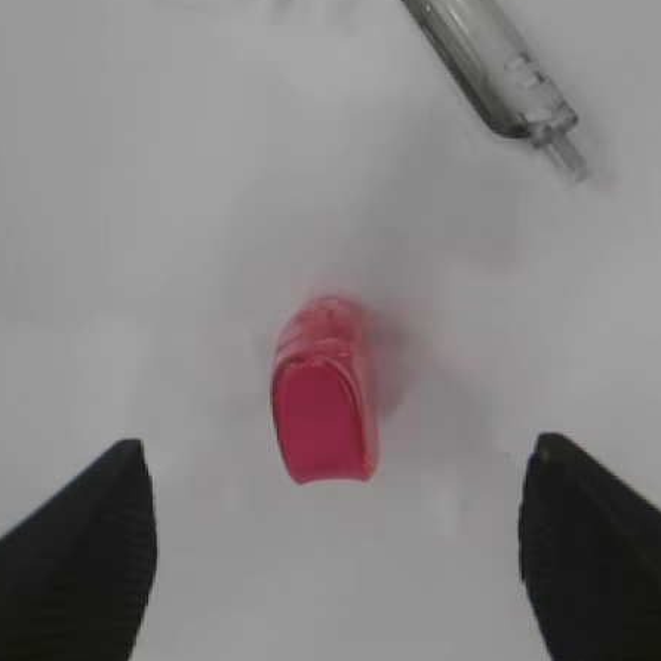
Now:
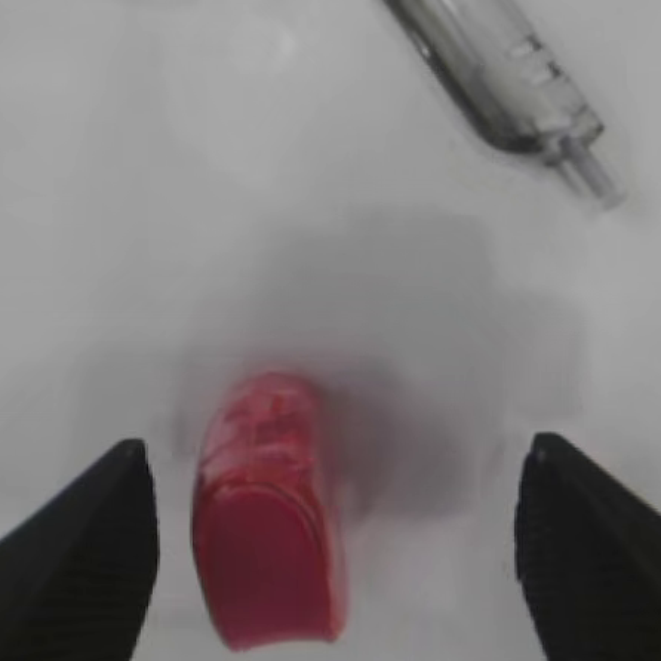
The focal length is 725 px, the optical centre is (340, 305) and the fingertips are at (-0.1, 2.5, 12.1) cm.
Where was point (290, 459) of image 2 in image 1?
[339, 349]
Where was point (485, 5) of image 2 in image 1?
[490, 28]
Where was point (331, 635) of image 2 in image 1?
[365, 475]
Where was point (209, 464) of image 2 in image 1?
[283, 350]
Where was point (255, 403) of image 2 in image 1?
[316, 313]
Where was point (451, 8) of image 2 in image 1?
[466, 31]
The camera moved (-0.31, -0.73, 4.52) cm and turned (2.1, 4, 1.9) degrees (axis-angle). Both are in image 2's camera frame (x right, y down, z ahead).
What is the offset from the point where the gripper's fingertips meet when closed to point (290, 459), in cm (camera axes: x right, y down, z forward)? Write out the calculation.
Match in image 1: (339, 349)
Lens distortion: small
With the camera's turn undone = (339, 349) rotated by (-2.1, -4, -1.9) degrees = (290, 377)
Shift in y = 377 − 459 = -82 px
Pixels from centre = 377 − 305 = 72 px
Depth = (focal length × move down − pixels from centre × move ahead) / shift = (725 × (-0.73) − 72 × 4.52) / (-82) = (-529.25 − 325.44) / (-82) = -854.69 / (-82) = 10.4 cm
Right of the camera = (x − centre x) × depth / focal length = (290 − 340) × 10.4 / 725 = -0.7 cm
Down from the camera = (y − centre y) × depth / focal length = (459 − 305) × 10.4 / 725 = 2.2 cm
Offset = (right, down, depth) − fingertips = (-0.7, 2.2, 10.4) − (-0.1, 2.5, 12.1) = (-0.6, -0.3, -1.7) cm
If I closed now, would that point be between the fingertips? maybe
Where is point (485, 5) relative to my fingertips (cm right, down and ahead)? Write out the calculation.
Match in image 1: (490, 28)
Lens distortion: small
With the camera's turn undone = (490, 28) rotated by (-2.1, -4, -1.9) degrees = (428, 57)
Shift in x = 428 − 485 = -57 px
Pixels from centre = 428 − 340 = 88 px
Depth = (focal length × move right − pixels from centre × move ahead) / shift = (725 × (-0.31) − 88 × 4.52) / (-57) = (-224.75 − 397.76) / (-57) = -622.51 / (-57) = 10.9 cm
Right of the camera = (x − centre x) × depth / focal length = (485 − 340) × 10.9 / 725 = 2.2 cm
Down from the camera = (y − centre y) × depth / focal length = (5 − 305) × 10.9 / 725 = -4.5 cm
Offset = (right, down, depth) − fingertips = (2.2, -4.5, 10.9) − (-0.1, 2.5, 12.1) = (2.3, -7.0, -1.2) cm
If I closed now, would that point be between the fingertips? no
